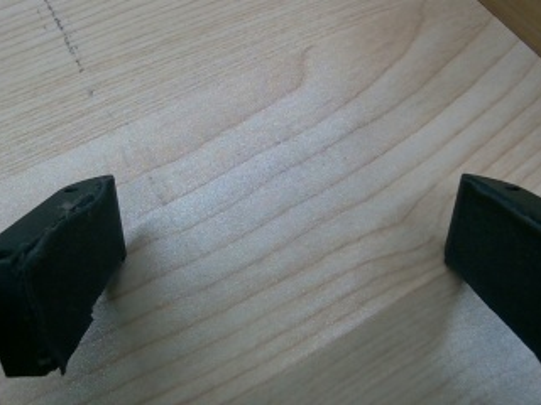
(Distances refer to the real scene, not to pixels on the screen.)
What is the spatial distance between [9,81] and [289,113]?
0.092 m

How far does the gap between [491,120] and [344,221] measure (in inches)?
2.40

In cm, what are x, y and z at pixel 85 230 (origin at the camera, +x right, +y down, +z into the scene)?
(-3.7, 0.5, 7.1)

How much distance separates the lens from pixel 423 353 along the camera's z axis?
0.293ft

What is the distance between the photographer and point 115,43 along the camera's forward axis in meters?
0.125

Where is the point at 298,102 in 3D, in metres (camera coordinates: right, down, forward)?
(0.009, -0.032, 0.118)

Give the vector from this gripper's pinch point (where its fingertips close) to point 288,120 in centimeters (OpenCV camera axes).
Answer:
(-0.1, -2.8, 0.3)

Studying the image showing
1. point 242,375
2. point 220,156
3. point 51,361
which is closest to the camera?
point 51,361

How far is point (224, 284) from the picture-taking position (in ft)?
0.309

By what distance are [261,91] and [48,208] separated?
0.241ft

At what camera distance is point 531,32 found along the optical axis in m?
0.128

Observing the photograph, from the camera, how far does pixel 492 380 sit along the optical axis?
0.288 ft

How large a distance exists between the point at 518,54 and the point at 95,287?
0.151 metres

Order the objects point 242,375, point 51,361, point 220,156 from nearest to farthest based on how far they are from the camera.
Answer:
point 51,361
point 242,375
point 220,156

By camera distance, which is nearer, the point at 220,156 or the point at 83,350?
the point at 83,350

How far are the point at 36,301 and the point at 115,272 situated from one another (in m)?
0.037

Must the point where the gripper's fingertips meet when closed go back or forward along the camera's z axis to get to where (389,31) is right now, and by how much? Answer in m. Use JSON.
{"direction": "forward", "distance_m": 0.020}

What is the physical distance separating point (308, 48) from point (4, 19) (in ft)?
0.358

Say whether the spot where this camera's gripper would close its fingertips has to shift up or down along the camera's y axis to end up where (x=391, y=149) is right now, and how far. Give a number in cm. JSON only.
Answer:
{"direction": "up", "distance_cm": 1.8}

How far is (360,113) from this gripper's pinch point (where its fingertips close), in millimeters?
38

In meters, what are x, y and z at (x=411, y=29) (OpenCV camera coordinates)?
(0.050, -0.062, 0.132)

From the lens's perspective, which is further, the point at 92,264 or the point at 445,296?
the point at 445,296

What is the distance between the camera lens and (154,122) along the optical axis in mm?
113

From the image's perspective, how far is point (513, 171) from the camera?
11.1 centimetres

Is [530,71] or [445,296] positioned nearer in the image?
[445,296]

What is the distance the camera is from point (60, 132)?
0.361ft

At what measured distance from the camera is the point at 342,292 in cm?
9.4
